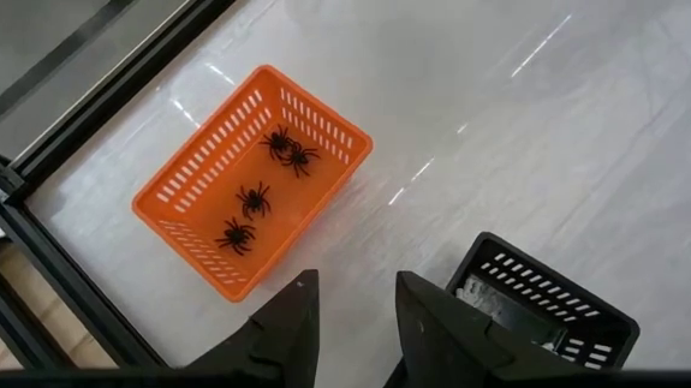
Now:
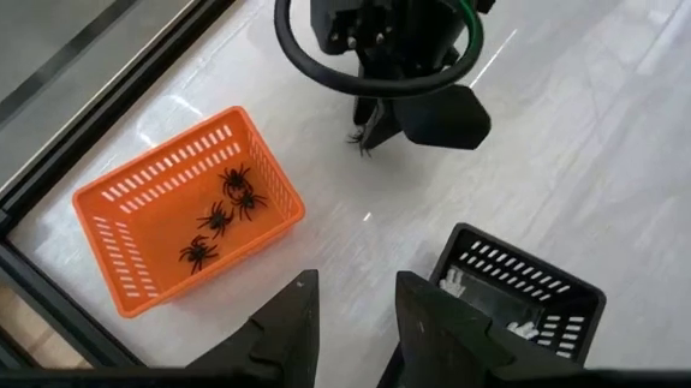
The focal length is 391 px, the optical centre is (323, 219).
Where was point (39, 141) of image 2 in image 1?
[73, 101]
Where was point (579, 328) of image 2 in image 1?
[605, 358]
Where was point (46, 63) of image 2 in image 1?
[84, 22]
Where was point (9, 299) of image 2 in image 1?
[23, 265]
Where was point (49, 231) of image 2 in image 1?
[65, 200]
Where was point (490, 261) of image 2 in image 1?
[514, 274]
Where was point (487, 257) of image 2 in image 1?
[510, 270]
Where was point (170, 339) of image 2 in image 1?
[174, 320]
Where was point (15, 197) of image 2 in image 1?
[34, 162]
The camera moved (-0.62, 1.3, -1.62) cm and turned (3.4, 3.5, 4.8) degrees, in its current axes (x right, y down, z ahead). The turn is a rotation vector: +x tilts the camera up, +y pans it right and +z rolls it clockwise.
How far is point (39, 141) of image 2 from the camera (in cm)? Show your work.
Same point in image 1: (73, 101)
Lens distortion: small
With the camera's turn undone = (73, 101) rotated by (-3.4, -3.5, -4.8) degrees = (34, 144)
Shift in x = 34 - 39 = -5 px, too small to triangulate
Estimated depth ≈ 143.9 cm
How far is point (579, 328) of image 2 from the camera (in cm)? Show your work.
Same point in image 1: (605, 358)
Lens distortion: small
With the camera's turn undone = (605, 358) rotated by (-3.4, -3.5, -4.8) degrees = (587, 355)
Shift in y = 355 - 328 = 27 px
Pixels from centre = 355 - 219 = 136 px
Depth = (focal length * move down - pixels from centre * move ahead) / shift = (391 * 1.3 - 136 * (-1.62)) / 27 = (508.3 - (-220.32)) / 27 = 728.62 / 27 = 27.0 cm
